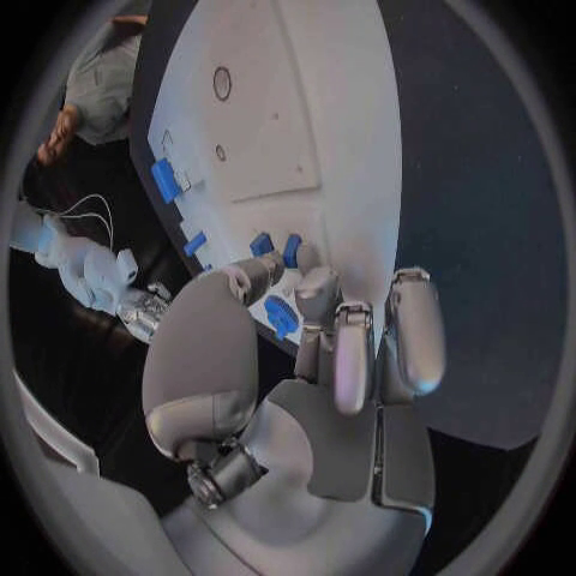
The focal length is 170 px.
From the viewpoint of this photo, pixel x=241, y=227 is 6.9 in away.
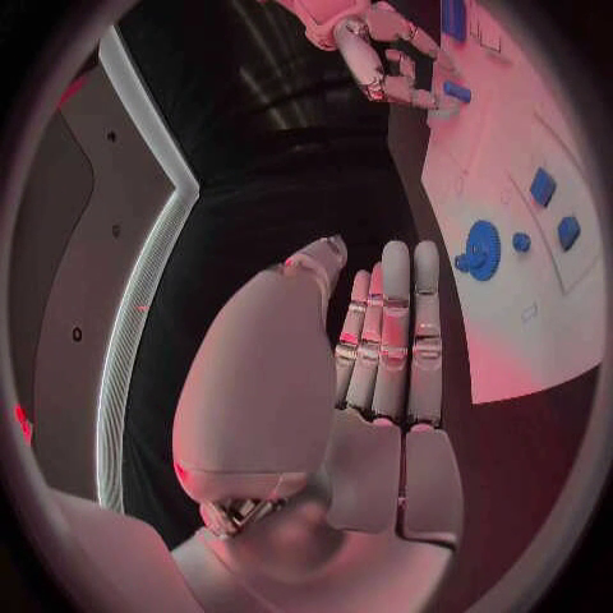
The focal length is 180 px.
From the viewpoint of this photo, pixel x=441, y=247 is 11.1 in away.
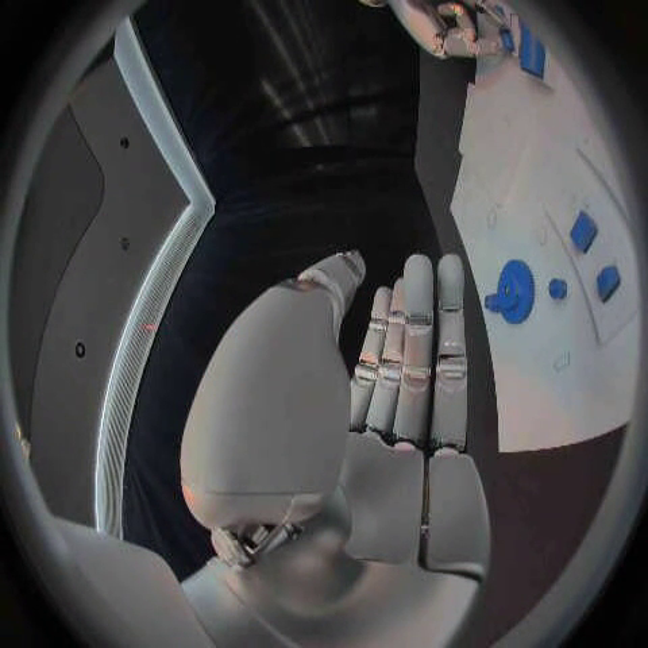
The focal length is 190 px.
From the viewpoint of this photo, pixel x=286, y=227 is 36.1 in away.
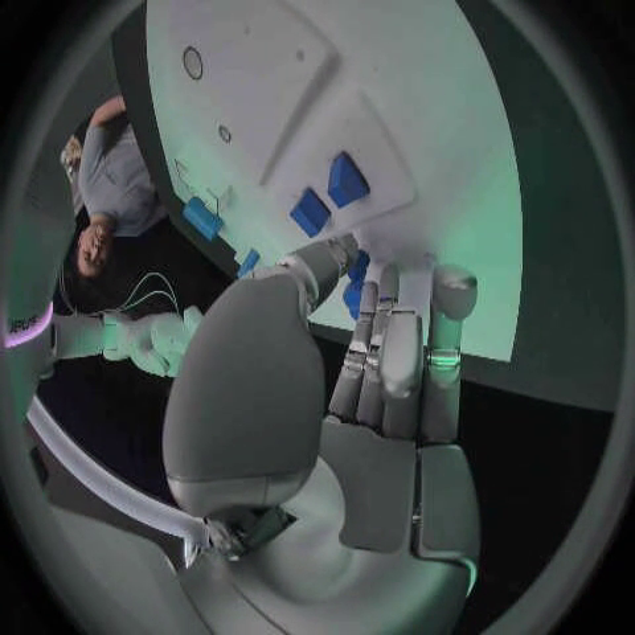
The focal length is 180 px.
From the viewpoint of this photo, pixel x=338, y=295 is 9.3 in away.
